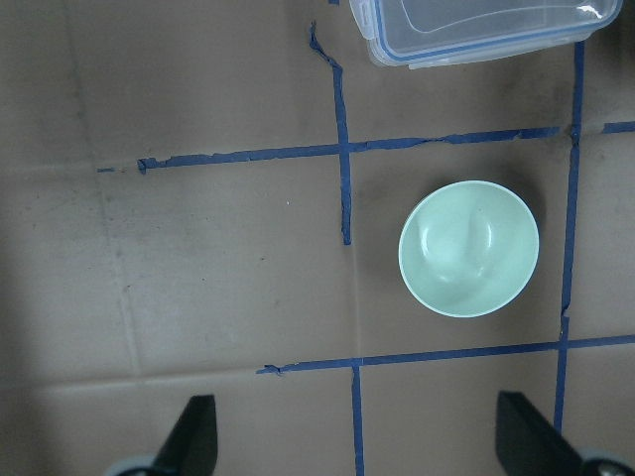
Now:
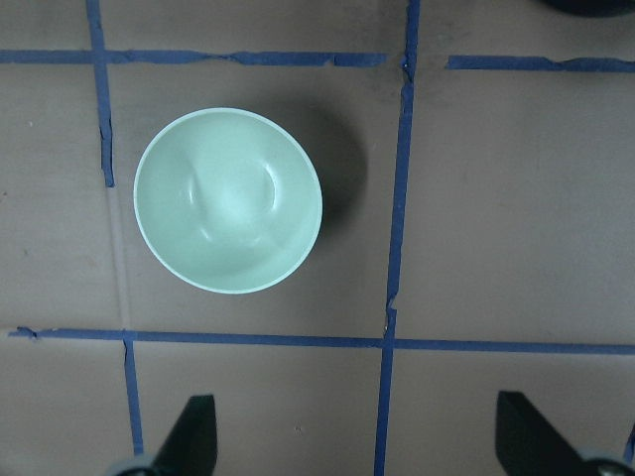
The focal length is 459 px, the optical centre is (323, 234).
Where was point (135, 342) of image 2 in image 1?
[361, 367]
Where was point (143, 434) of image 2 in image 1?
[363, 444]
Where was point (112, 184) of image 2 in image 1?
[349, 243]
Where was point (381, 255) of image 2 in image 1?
[557, 275]
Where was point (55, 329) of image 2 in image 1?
[296, 363]
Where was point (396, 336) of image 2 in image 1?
[569, 338]
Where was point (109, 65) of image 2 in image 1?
[351, 154]
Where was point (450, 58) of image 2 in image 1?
[606, 125]
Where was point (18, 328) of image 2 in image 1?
[265, 366]
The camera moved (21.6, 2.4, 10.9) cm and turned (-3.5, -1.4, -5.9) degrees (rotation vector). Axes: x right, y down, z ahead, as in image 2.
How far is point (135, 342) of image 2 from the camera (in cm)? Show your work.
Same point in image 1: (361, 367)
Lens distortion: small
Without the rotation = (361, 367) rotated by (3.5, 1.4, 5.9) degrees = (359, 341)
Parallax in x = 359 - 135 = 224 px
Pixels from centre = 359 - 323 = 36 px
Depth = (focal length * move right - pixels from centre * move ahead) / parallax = (459 * 21.6 - 36 * 10.9) / 224 = (9914.4 - 392.4) / 224 = 9522 / 224 = 42.5 cm
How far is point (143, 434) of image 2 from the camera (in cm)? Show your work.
Same point in image 1: (363, 444)
Lens distortion: small
Without the rotation = (363, 444) rotated by (3.5, 1.4, 5.9) degrees = (353, 415)
Parallax in x = 353 - 143 = 210 px
Pixels from centre = 353 - 323 = 30 px
Depth = (focal length * move right - pixels from centre * move ahead) / parallax = (459 * 21.6 - 30 * 10.9) / 210 = (9914.4 - 327) / 210 = 9587.4 / 210 = 45.7 cm
